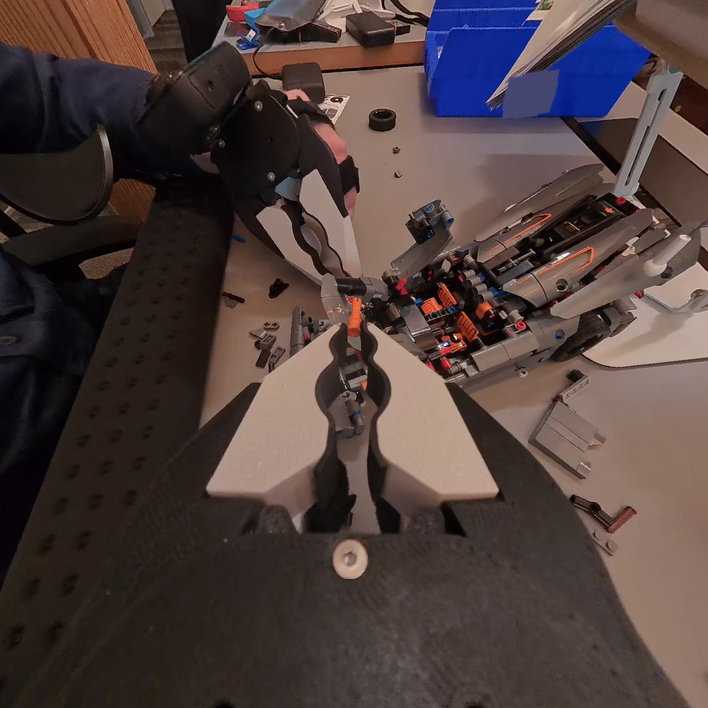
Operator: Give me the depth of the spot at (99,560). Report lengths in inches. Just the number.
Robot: 7.1
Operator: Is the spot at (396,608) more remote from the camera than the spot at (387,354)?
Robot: no
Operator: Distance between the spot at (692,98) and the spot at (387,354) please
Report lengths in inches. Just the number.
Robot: 97.5
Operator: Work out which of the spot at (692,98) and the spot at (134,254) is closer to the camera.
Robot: spot at (134,254)
